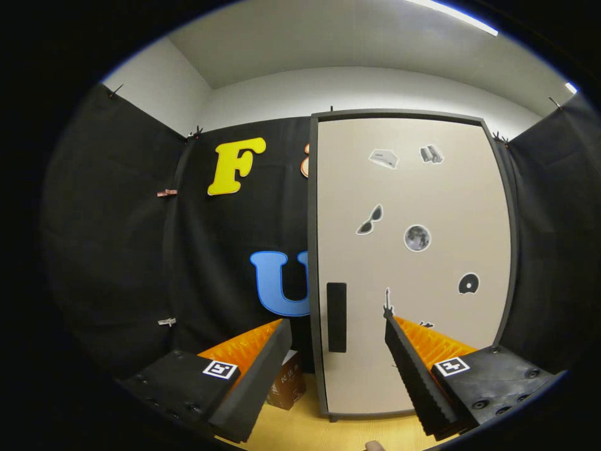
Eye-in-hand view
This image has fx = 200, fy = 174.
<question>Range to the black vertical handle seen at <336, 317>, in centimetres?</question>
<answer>29.1 cm</answer>
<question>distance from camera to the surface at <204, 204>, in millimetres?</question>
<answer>873 mm</answer>
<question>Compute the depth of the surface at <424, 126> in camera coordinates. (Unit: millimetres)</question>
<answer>290 mm</answer>
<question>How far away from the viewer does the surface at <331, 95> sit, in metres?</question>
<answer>0.926 m</answer>
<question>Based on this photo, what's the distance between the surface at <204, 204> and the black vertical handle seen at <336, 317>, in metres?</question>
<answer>0.815 m</answer>
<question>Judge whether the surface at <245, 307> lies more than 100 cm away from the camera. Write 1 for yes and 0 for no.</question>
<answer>0</answer>
